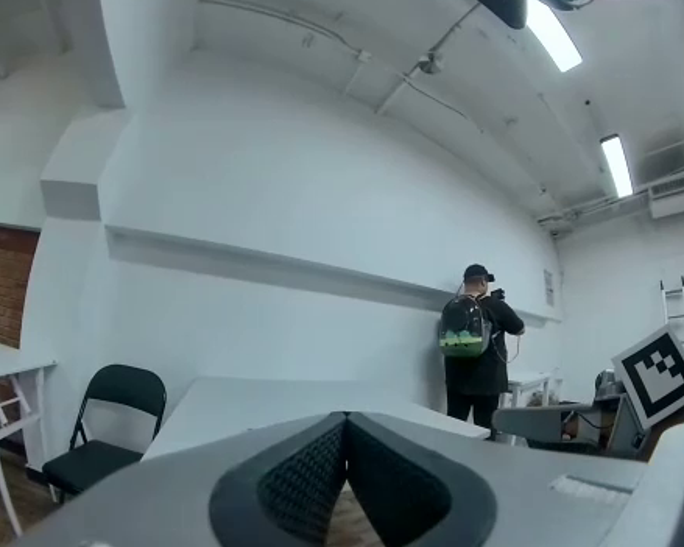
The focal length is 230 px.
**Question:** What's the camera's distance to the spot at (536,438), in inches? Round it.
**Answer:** I'd say 5in.

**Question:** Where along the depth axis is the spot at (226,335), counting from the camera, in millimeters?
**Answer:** Maybe 1185mm.

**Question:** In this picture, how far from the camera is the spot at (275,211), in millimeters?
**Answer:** Close to 1312mm.

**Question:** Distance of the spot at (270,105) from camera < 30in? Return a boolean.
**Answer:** false

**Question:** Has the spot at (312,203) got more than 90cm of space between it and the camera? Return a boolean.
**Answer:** true

